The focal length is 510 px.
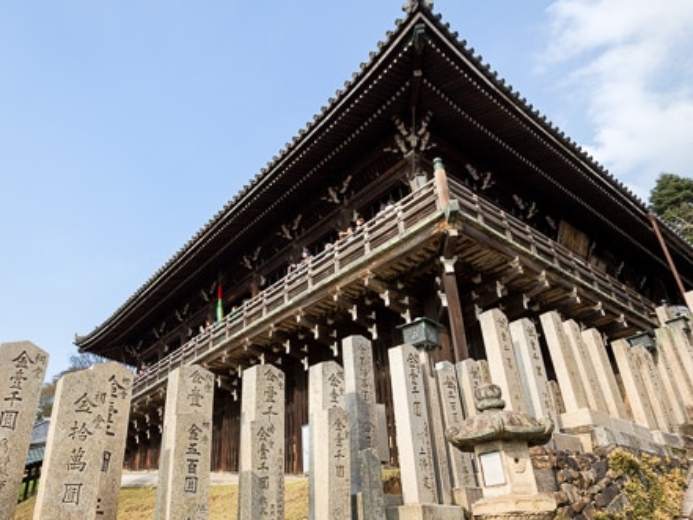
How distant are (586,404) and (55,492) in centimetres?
663

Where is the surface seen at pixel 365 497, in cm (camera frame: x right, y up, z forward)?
(16, -223, 473)

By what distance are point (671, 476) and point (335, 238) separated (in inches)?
351

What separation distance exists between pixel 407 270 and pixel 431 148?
3272 millimetres

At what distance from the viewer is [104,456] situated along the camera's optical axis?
3774 millimetres

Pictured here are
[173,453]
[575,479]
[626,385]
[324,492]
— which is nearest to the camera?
[173,453]

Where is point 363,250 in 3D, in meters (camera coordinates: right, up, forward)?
(0.31, 0.18, 11.10)

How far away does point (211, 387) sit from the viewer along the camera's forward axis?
4369mm

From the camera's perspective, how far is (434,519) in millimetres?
4847

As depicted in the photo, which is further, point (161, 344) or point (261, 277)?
point (161, 344)

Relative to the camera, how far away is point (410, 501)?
4.90m

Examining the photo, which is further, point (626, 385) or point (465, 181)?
point (465, 181)

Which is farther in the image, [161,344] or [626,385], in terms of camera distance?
[161,344]

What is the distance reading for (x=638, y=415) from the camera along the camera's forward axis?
8701 mm

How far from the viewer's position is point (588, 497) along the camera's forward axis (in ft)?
20.3

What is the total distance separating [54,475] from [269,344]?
1031 cm

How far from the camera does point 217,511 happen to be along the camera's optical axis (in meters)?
7.89

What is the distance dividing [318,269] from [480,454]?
776cm

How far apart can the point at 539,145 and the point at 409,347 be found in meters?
9.03

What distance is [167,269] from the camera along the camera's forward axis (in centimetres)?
1712

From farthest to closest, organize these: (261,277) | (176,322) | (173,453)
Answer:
(176,322) → (261,277) → (173,453)

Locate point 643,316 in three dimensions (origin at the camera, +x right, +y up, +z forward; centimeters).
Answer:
(818, -165, 1570)

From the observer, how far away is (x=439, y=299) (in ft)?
37.8
